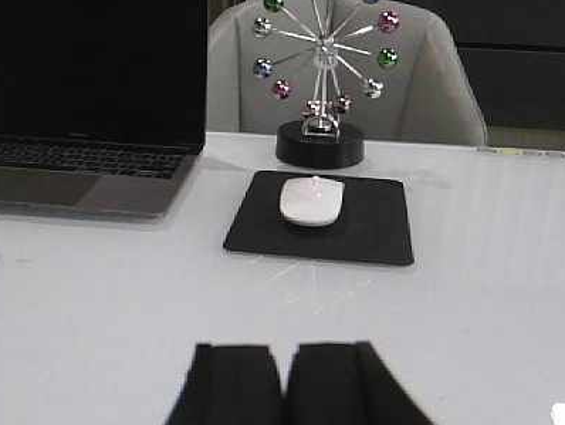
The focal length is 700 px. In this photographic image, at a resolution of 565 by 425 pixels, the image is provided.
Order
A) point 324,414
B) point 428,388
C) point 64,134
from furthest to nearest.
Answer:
1. point 64,134
2. point 428,388
3. point 324,414

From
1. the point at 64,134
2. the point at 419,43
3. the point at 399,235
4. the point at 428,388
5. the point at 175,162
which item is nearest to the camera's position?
the point at 428,388

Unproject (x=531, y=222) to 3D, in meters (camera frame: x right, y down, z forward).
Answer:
(0.241, 0.010, 0.683)

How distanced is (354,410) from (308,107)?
2.418 ft

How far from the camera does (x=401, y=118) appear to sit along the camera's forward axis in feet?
3.33

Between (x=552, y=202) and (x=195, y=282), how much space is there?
399 millimetres

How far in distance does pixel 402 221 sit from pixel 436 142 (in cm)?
31.6

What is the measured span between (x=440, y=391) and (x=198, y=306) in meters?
0.18

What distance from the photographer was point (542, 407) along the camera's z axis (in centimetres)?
42.5

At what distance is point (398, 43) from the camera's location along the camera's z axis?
39.36 inches

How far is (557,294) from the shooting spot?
552mm

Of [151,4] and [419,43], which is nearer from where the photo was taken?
[151,4]

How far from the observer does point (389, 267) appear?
0.58 metres

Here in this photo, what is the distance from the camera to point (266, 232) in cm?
63.1

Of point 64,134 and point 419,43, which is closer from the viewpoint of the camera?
point 64,134

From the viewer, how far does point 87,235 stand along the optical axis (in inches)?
24.02

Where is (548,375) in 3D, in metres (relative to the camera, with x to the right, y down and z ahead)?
(0.170, 0.105, 0.454)

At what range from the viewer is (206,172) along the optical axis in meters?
0.76

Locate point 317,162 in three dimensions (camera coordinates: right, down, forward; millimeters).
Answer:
(39, -56, 793)

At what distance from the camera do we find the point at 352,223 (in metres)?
0.66

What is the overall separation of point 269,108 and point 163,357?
0.66 meters

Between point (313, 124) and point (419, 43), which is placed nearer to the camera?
point (313, 124)

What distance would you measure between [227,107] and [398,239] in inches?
19.29
